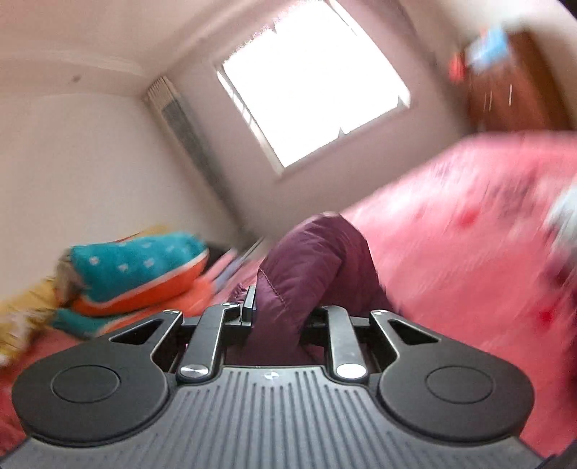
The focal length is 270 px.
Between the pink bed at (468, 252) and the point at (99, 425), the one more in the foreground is the point at (99, 425).
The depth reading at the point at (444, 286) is 0.37 metres.
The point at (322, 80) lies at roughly 1.88 metres from the camera.
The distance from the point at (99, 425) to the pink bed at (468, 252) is 0.50 metres.
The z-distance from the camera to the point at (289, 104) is 2.00 metres.
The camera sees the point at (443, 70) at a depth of 1.55 metres.
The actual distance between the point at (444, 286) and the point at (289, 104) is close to 2.05 metres.
